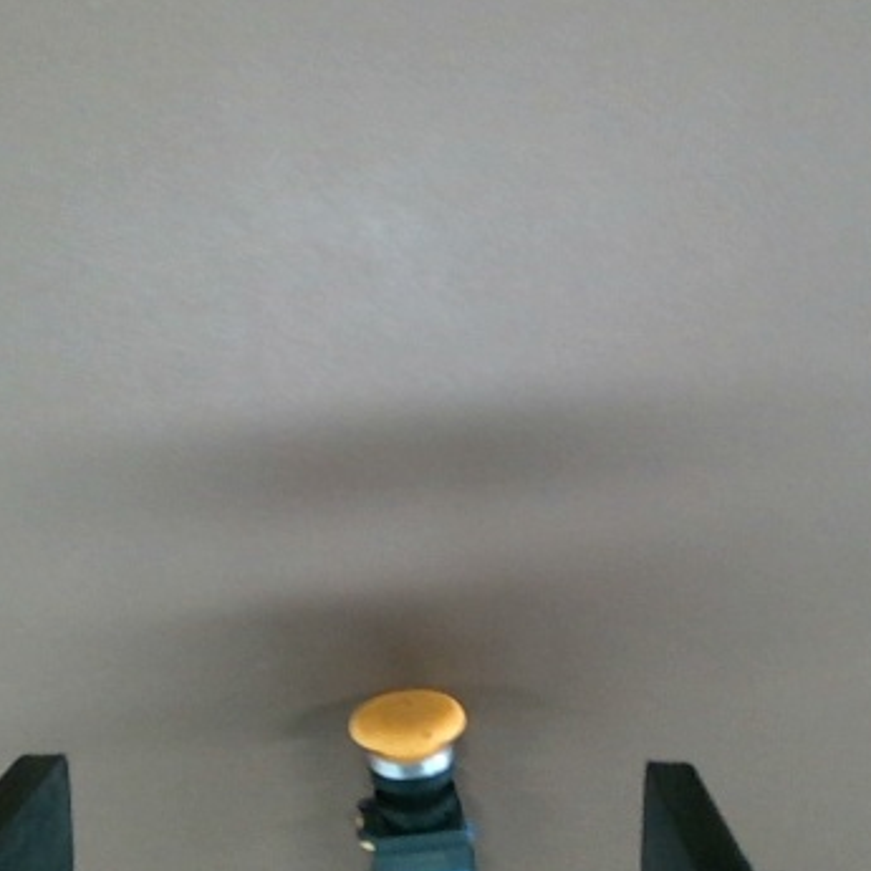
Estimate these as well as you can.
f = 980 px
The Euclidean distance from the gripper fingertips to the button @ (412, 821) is 0.177m.
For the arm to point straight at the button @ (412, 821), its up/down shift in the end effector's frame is 0.090m down.
